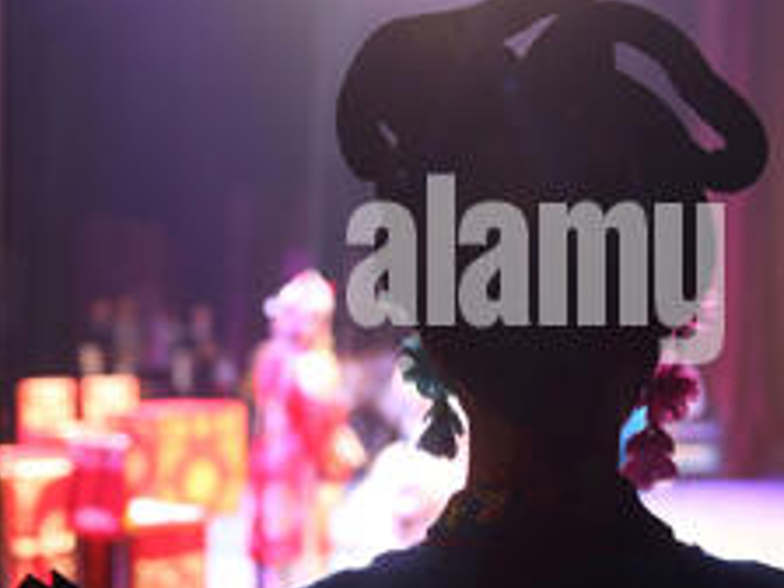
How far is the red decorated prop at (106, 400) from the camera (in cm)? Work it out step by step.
Endpoints: (79, 400), (141, 400)
Physical size ≈ 30.6 cm
Apparent size = 141 - 79 = 62 px
Focal length ≈ 1170 px
Distance = focal length * physical size / apparent size = 1170 * 30.6 / 62 = 577.5 cm
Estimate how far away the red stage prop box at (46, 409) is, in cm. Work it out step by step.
Endpoints: (42, 376), (42, 443)
Physical size ≈ 30.9 cm
Apparent size = 443 - 376 = 67 px
Distance = focal length * physical size / apparent size = 1170 * 30.9 / 67 = 539.6 cm
